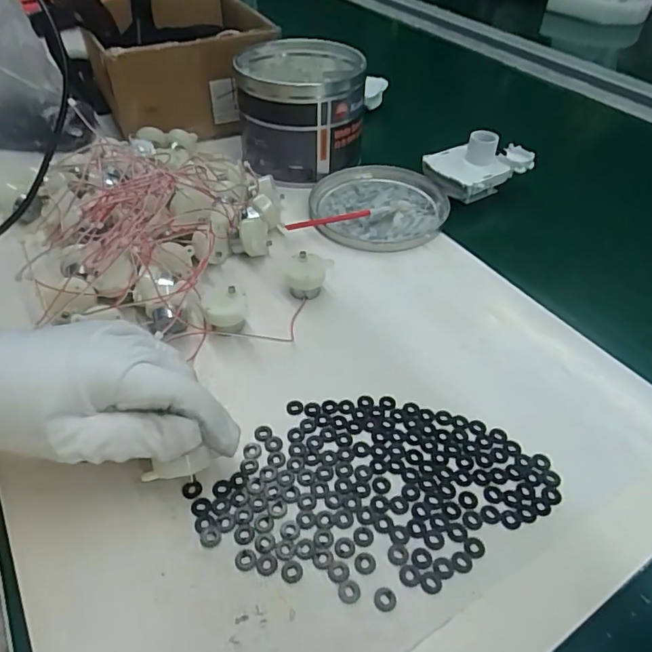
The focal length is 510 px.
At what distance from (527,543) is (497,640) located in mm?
51

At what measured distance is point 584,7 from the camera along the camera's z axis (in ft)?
3.242

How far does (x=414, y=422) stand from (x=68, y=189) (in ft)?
1.202

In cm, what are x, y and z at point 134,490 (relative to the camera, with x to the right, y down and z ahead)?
(-10.7, 9.2, 28.5)

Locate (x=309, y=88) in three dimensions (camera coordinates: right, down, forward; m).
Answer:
(-0.015, -0.209, 0.450)

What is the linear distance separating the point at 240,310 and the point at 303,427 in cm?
9.7

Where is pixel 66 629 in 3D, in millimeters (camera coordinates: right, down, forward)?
(-120, 141, 237)

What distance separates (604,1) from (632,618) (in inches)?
43.47

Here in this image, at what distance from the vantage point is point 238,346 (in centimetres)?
36.7

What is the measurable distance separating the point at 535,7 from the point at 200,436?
1166mm

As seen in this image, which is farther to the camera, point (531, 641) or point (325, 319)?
point (325, 319)

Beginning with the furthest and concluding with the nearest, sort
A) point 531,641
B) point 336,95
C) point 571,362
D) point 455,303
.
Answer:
point 336,95 > point 455,303 > point 571,362 > point 531,641

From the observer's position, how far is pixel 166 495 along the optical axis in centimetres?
28.4

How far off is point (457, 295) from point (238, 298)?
0.568ft

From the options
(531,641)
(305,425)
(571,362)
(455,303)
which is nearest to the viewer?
(531,641)

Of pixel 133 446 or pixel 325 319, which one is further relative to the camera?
pixel 325 319

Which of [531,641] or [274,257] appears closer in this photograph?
[531,641]

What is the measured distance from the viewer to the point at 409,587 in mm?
252

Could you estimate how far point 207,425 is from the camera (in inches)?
10.49

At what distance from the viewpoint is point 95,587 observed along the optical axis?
0.250 metres

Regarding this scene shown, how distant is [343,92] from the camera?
46.8 centimetres

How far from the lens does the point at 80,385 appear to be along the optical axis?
24.8cm

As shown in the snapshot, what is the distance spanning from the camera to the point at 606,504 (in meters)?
0.284
